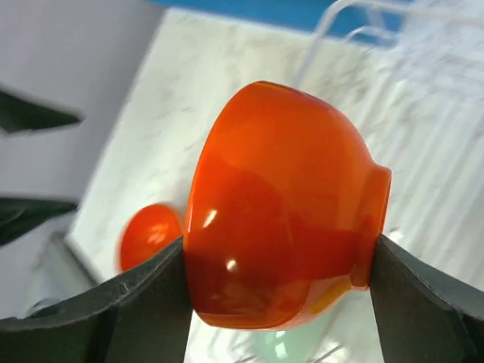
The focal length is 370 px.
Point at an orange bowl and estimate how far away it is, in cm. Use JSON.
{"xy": [290, 191], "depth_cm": 11.9}
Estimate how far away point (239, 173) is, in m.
0.119
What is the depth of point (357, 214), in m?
0.130
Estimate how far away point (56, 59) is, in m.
0.631
